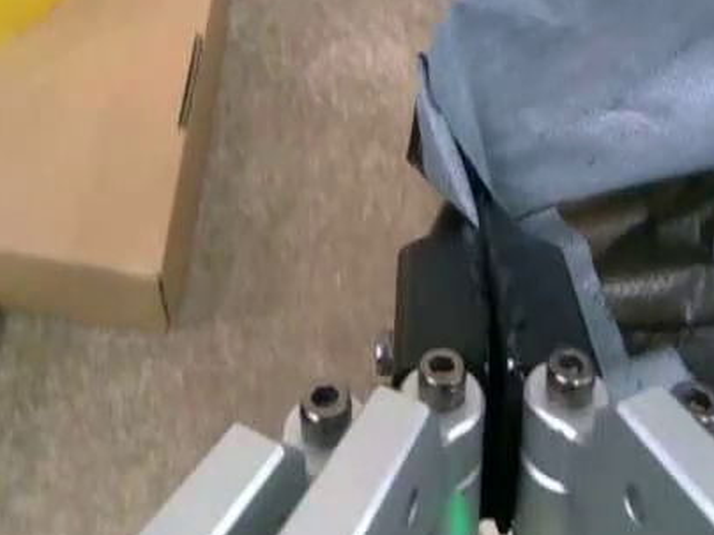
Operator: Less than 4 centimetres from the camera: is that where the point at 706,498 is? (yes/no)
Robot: No
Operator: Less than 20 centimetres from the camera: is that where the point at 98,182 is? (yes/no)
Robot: No
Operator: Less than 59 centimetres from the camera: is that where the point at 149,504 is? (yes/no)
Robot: Yes
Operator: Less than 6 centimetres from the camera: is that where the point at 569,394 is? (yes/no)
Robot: No
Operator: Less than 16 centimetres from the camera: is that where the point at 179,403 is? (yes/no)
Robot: No
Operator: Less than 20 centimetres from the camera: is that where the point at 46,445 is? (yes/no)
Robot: No
